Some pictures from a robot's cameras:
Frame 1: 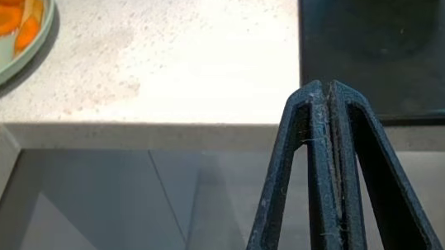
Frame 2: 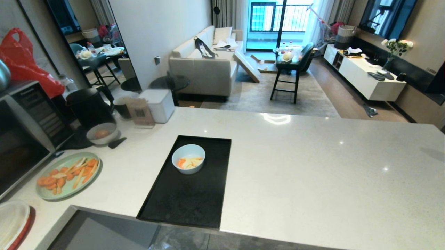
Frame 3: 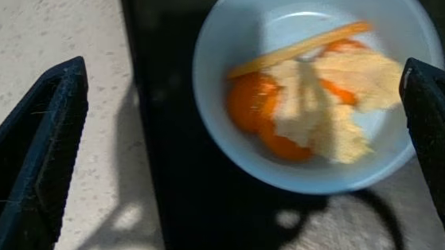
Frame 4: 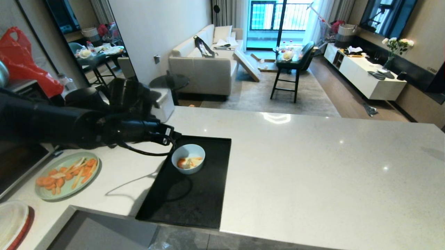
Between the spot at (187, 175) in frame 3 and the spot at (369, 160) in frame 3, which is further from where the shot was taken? The spot at (187, 175) in frame 3.
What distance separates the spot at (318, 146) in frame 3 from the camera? ~27.9 centimeters.
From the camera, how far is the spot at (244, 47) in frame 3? ~29.5 centimeters.
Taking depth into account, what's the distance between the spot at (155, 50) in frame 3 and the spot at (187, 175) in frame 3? ~8.0 centimeters.
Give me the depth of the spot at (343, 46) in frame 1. ~46.5 centimeters.
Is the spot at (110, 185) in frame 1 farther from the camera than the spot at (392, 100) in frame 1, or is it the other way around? The spot at (110, 185) in frame 1.
